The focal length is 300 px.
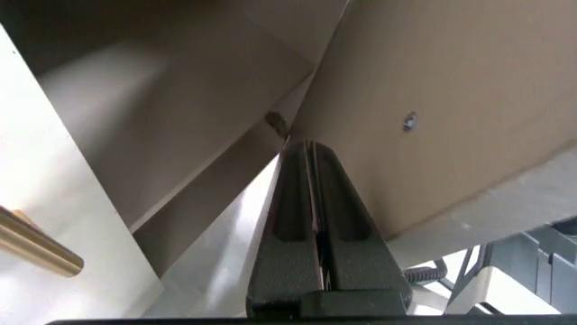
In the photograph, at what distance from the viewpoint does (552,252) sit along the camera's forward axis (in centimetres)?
39.6

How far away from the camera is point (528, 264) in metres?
0.377

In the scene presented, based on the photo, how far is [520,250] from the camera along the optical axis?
1.267 feet

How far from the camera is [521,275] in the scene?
0.366 metres

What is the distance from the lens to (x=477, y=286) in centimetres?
35.6

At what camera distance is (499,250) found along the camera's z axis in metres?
0.380

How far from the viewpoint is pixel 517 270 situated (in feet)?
1.210
